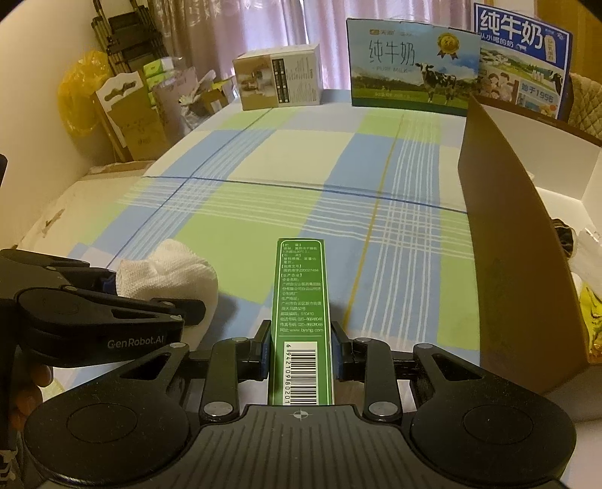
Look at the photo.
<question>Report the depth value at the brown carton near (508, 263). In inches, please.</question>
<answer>roughly 6 in</answer>
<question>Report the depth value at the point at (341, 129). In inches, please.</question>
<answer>roughly 18 in</answer>
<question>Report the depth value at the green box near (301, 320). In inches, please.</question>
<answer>roughly 5 in</answer>
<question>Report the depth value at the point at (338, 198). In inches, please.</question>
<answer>roughly 13 in</answer>
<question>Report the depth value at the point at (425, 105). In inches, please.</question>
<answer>roughly 19 in</answer>
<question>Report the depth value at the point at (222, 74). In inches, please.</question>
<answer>roughly 56 in</answer>
